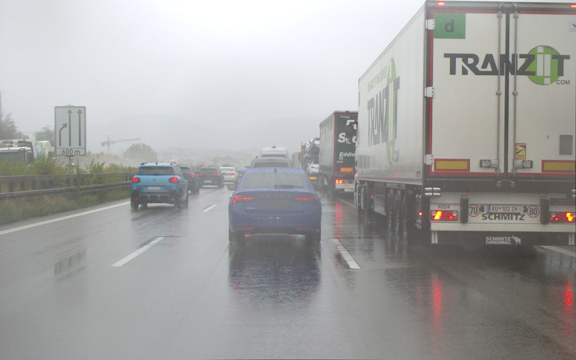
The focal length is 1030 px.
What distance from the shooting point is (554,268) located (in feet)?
130

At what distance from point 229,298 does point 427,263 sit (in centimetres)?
411

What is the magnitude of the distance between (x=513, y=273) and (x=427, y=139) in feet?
83.1

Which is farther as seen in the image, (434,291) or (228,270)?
(228,270)

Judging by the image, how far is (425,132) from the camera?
1595 cm

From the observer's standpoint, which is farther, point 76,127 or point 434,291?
point 76,127

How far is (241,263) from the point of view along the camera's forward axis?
728 inches

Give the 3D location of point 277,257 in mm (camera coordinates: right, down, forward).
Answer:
(-149, 1455, 18467)

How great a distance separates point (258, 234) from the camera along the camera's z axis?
18651mm

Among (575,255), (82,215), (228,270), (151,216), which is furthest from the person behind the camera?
(151,216)

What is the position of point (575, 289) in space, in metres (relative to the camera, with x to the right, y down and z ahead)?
(11.12, 4.30, 39.50)

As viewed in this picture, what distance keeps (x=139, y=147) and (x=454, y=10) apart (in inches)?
1085

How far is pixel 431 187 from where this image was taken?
52.3ft

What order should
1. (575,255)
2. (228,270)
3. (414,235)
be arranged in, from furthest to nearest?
(575,255) → (228,270) → (414,235)

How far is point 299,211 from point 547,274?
23.6m

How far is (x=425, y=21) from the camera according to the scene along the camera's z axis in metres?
15.9

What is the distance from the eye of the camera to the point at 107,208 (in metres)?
34.3

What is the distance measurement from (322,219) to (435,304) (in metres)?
3.38

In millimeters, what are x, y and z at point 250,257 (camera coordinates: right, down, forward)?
(-635, 1452, 18485)

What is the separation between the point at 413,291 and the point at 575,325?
25442mm

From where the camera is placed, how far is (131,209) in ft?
138

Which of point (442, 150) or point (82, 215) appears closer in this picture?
point (442, 150)

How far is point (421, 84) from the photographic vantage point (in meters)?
15.9
